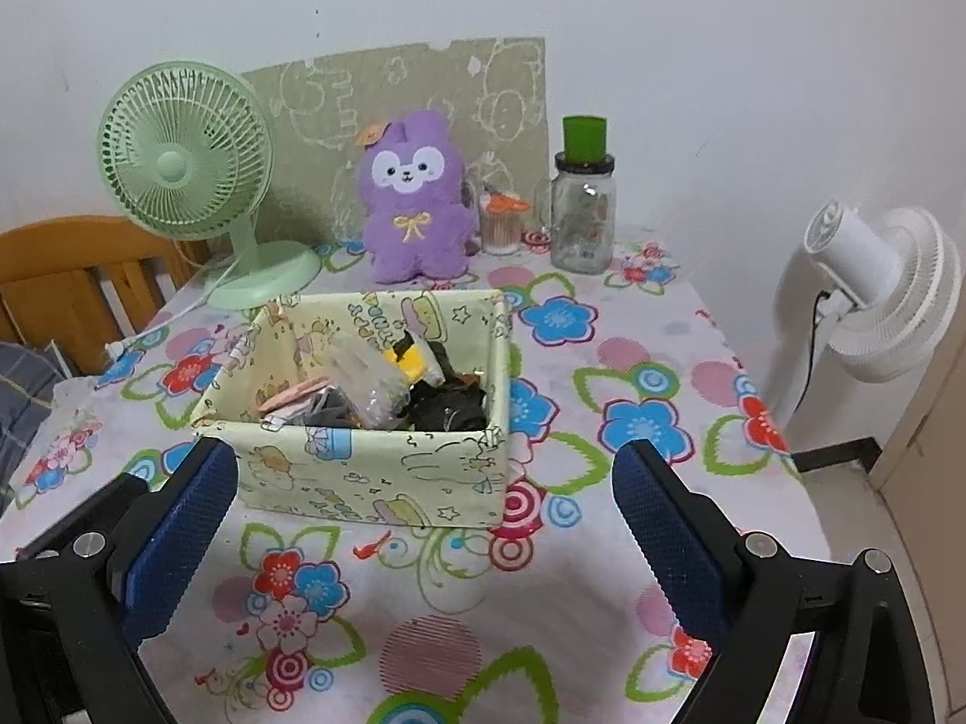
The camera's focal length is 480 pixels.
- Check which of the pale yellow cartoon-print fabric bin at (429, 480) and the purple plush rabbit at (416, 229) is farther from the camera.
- It would be the purple plush rabbit.
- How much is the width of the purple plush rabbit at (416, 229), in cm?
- The purple plush rabbit at (416, 229): about 12.1 centimetres.
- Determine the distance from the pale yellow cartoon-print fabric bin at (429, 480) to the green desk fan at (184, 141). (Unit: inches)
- It's about 16.2 inches.
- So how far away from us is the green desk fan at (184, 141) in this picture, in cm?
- Roughly 43.4 centimetres from the viewpoint.
